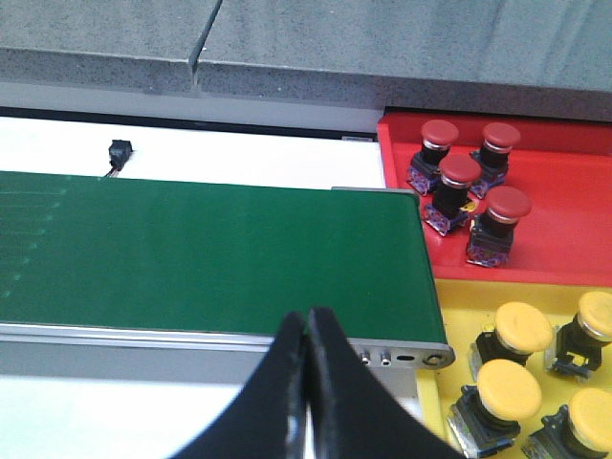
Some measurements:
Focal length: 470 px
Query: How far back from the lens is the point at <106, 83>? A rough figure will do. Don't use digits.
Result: Five hundred thirty-seven millimetres.
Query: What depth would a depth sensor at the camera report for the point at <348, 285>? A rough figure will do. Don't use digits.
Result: Three hundred forty-six millimetres.
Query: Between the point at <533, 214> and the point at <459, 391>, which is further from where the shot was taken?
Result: The point at <533, 214>.
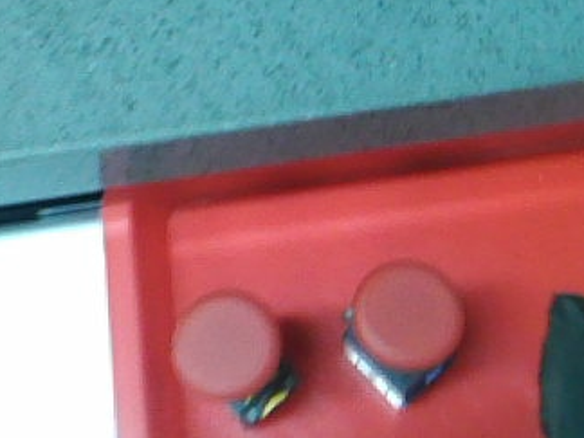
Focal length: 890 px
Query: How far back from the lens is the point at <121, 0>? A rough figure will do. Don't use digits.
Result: Three hundred thirty-six millimetres.
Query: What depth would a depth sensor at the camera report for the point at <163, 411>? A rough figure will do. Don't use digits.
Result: Three hundred fifty-nine millimetres.
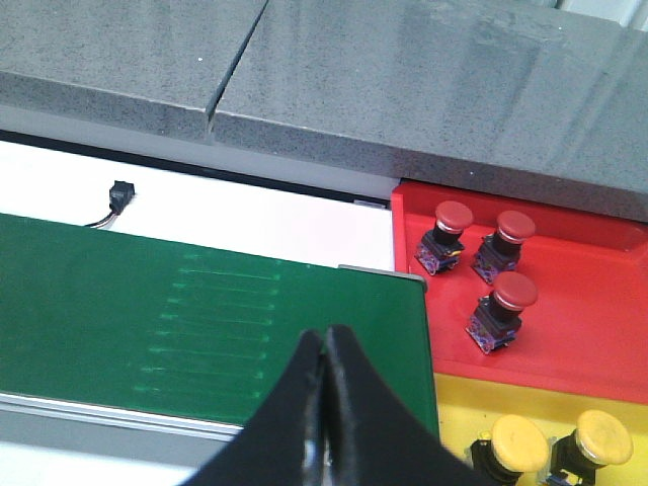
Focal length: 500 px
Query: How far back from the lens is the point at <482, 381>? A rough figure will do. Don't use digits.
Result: Four hundred fourteen millimetres.
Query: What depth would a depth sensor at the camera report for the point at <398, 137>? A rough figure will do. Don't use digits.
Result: Five hundred forty-seven millimetres.
